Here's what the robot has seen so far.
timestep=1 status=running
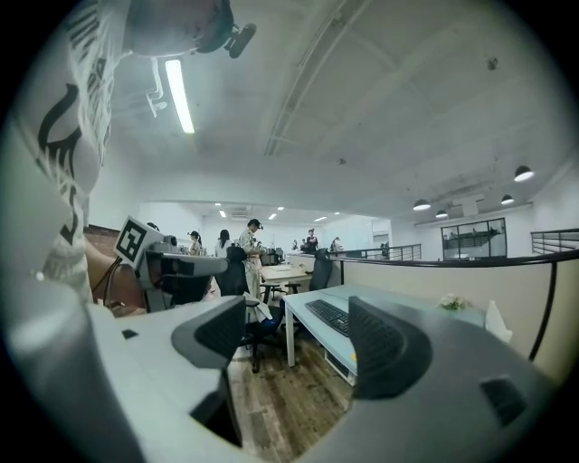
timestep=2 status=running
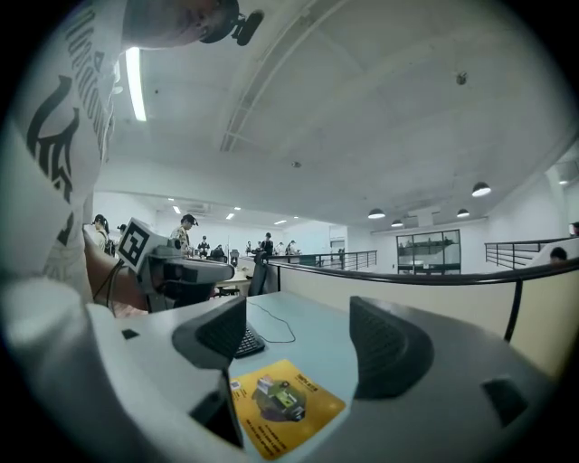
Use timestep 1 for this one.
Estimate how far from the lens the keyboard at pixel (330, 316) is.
Judging by eye, the keyboard at pixel (330, 316) is 0.7 metres from the camera.

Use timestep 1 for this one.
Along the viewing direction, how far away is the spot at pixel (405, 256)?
The estimated depth of the spot at pixel (405, 256) from the camera is 5.1 metres.

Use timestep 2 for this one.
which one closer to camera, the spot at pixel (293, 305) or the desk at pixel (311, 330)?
Weighing the spot at pixel (293, 305) against the desk at pixel (311, 330) for camera distance, the nearer is the desk at pixel (311, 330).

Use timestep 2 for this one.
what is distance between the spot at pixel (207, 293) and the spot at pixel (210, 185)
The segment joining the spot at pixel (207, 293) and the spot at pixel (210, 185) has a length of 3.1 metres.

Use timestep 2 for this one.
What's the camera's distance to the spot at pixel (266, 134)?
In camera coordinates, the spot at pixel (266, 134) has a depth of 2.6 metres.

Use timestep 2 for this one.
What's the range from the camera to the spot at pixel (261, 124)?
The image puts the spot at pixel (261, 124) at a depth of 2.3 metres.

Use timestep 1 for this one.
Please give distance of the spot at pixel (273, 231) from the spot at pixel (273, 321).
In the real scene, the spot at pixel (273, 231) and the spot at pixel (273, 321) are separated by 4.8 metres, point to point.

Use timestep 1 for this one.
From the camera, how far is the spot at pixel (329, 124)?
The z-distance from the camera to the spot at pixel (329, 124) is 2.4 metres.

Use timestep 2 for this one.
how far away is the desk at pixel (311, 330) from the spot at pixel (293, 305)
Measured point to point, the spot at pixel (293, 305) and the desk at pixel (311, 330) are 0.4 metres apart.

